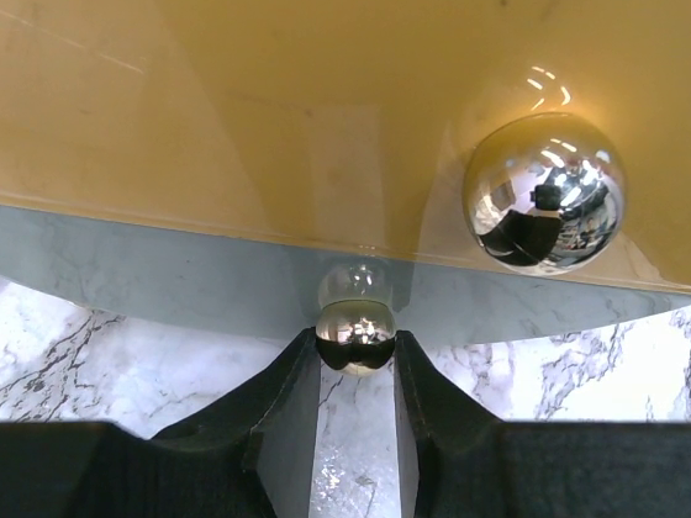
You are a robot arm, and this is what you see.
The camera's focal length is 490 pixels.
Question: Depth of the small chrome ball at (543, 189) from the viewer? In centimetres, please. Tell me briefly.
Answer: The depth of the small chrome ball at (543, 189) is 6.7 cm.

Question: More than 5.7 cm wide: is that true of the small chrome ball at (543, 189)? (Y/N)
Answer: N

